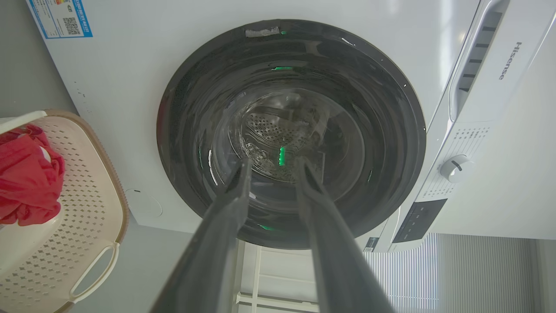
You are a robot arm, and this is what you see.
What is the depth value of the basket at <82, 204>? (Unit: inches)
Answer: about 17.4 inches
How far off is the basket at <82, 204> from the point at <47, 168>? (Unit: inches)
Answer: about 5.2 inches
Is the point at <353, 165> farther from the camera than the point at <436, 14>? (yes/no)
Answer: yes
Looking at this photo, would you say the point at <469, 154> is nearer to the camera than the point at <47, 168>? (yes/no)
Answer: no
Looking at this photo, what's the depth of the point at <107, 240>? (Unit: inches)
Answer: about 17.2 inches
For this image, determine the depth of the point at <155, 258>. (Unit: inches)
Answer: about 30.0 inches
the camera and the point at <58, 68> less than 40 inches apart? (yes/no)
Answer: yes
